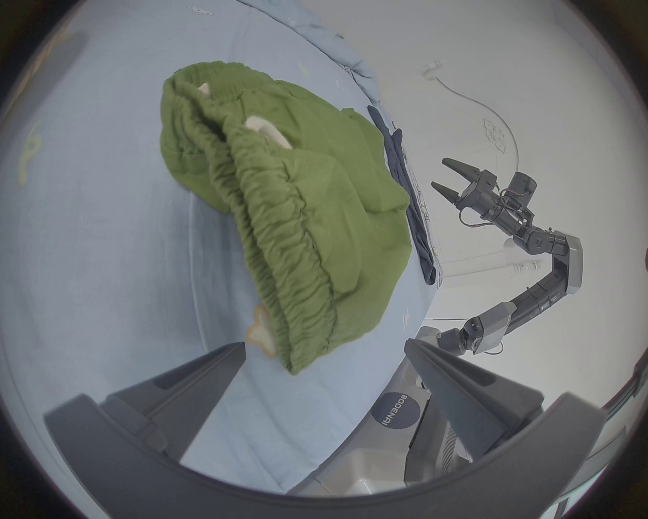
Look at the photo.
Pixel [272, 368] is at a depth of 10.9 centimetres.
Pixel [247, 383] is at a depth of 9.3 centimetres.
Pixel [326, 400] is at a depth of 13.5 centimetres.
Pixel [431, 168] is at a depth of 81.6 centimetres.
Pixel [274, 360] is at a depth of 11.2 centimetres.
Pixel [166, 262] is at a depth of 7.6 centimetres.
